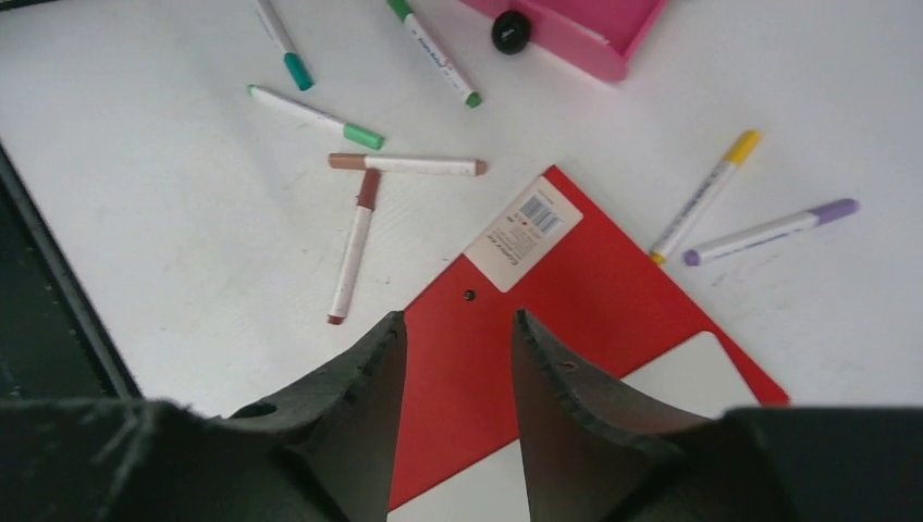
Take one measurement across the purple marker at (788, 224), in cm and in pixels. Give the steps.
Real span ≈ 12.7 cm
Opposite edges: (685, 260), (857, 202)
Span in the image = √((857 − 685)² + (260 − 202)²) = 182 px
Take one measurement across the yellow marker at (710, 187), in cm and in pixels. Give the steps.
Real span ≈ 12.2 cm
Opposite edges: (654, 260), (755, 131)
Span in the image = √((755 − 654)² + (260 − 131)²) = 164 px
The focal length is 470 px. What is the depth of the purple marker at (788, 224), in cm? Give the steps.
Distance = focal length × real span / span in the image = 470 × 12.7 / 182 = 32.8 cm
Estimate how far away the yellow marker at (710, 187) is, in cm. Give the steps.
Distance = focal length × real span / span in the image = 470 × 12.2 / 164 = 35.0 cm
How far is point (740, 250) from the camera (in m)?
0.34
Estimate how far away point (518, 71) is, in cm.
37.1
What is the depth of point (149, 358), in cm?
37.6
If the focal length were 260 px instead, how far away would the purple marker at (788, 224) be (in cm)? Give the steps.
Distance = focal length × real span / span in the image = 260 × 12.7 / 182 = 18.1 cm
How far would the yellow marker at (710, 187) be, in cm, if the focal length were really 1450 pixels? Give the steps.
Distance = focal length × real span / span in the image = 1450 × 12.2 / 164 = 107.9 cm
